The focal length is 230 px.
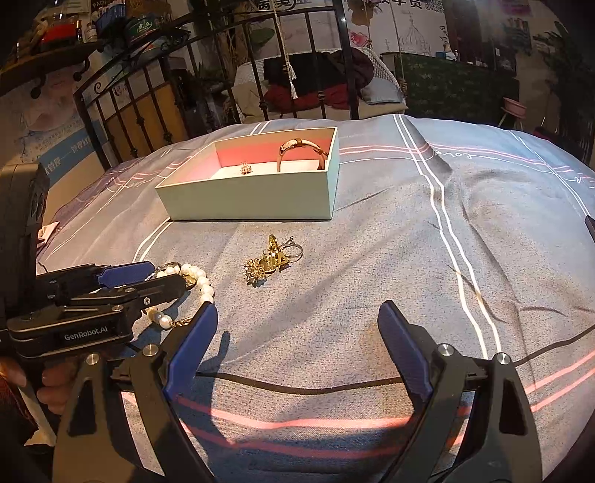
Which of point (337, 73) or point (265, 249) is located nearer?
point (265, 249)

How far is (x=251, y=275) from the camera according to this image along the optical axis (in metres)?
0.17

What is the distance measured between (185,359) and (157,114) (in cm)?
106.0

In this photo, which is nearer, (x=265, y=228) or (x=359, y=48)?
(x=265, y=228)

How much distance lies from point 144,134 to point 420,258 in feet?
3.73

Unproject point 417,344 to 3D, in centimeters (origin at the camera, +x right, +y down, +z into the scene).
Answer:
(4.5, 3.9, 7.1)

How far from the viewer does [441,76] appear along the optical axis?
151.4 cm

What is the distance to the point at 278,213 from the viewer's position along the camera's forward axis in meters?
0.21

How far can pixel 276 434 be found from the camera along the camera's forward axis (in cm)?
7.2

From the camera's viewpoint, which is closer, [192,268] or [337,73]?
[192,268]

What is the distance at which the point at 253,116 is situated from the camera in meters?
1.32

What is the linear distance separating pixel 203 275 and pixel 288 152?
22.6 cm

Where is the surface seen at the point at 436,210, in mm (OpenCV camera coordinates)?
(136, -28, 191)

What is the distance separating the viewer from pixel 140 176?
1.446 ft

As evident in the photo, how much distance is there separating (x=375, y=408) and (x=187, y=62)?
182.4 centimetres

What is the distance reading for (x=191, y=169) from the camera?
28.9 cm

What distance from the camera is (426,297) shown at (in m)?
0.12

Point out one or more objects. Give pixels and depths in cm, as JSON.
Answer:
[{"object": "grey bed cover", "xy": [409, 259], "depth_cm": 14.6}]
